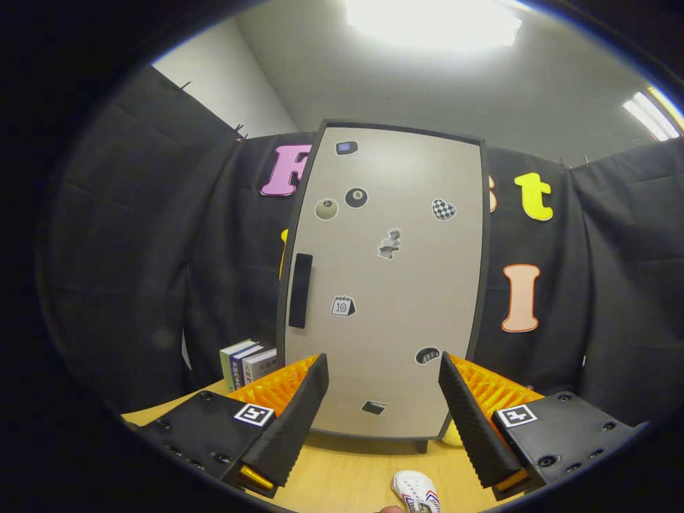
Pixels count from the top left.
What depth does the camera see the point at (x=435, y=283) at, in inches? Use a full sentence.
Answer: In this image, the depth of the point at (x=435, y=283) is roughly 14.7 in.
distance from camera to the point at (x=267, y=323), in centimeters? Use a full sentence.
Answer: The depth of the point at (x=267, y=323) is 84.4 cm.
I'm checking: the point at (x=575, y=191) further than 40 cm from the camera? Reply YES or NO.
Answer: YES.
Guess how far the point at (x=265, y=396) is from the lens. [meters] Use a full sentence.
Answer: Measured from the camera, the point at (x=265, y=396) is 0.091 m away.
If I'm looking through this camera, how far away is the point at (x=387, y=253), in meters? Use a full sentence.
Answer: The distance from the camera to the point at (x=387, y=253) is 0.392 m.
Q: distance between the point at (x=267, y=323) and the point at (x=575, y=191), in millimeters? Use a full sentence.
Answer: distance from the point at (x=267, y=323) to the point at (x=575, y=191) is roughly 1438 mm
